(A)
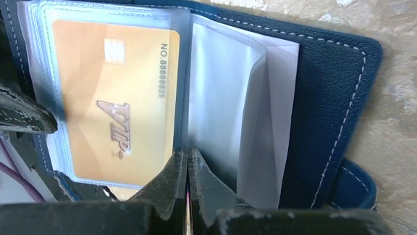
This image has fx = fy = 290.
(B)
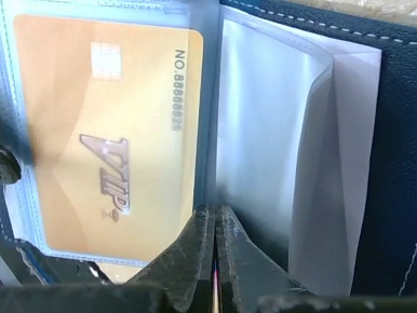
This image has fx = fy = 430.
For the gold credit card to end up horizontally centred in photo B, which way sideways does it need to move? right
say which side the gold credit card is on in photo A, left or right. left
